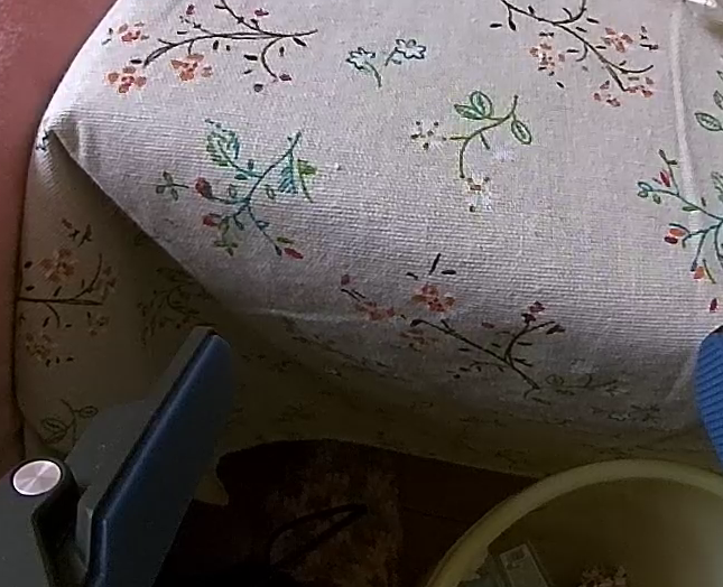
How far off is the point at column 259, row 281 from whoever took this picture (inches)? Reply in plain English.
The point at column 259, row 281 is at a depth of 7.5 in.
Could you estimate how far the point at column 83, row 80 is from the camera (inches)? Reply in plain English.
The range from the camera to the point at column 83, row 80 is 6.9 in.
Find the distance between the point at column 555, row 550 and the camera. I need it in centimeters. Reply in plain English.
The point at column 555, row 550 appears at a camera distance of 47.8 cm.
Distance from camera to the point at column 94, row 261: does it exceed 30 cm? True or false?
false
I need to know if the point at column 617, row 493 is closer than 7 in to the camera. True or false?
false
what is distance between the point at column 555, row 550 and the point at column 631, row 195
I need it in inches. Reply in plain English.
Taking depth into account, the point at column 555, row 550 and the point at column 631, row 195 are 15.0 in apart.
